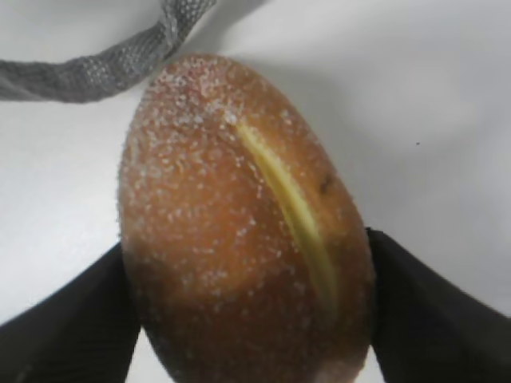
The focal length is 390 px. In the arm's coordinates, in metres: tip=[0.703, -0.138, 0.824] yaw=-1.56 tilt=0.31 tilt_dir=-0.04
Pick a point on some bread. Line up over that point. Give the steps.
Bread: pixel (239, 223)
Spot straight below the gripper: (253, 259)
Error right in the picture ≈ -0.004 m
Error up in the picture ≈ 0.019 m
Picture right, in the arm's axes = (cos(yaw), sin(yaw)) = (cos(-1.56), sin(-1.56)) = (0.011, -1.000)
Picture up, in the arm's axes = (-sin(yaw), cos(yaw)) = (1.000, 0.011)
Move = error right × picture right + error up × picture up = -0.004 × (0.011, -1.000) + 0.019 × (1.000, 0.011) = (0.019, 0.004) m
Target = tip + move = (0.703, -0.138) + (0.019, 0.004) = (0.722, -0.134) m
Distance to move = √(0.019² + 0.004²) = 0.019 m
Lined up to begin with (within 0.02 m)? 0.019 < 0.02, so yes
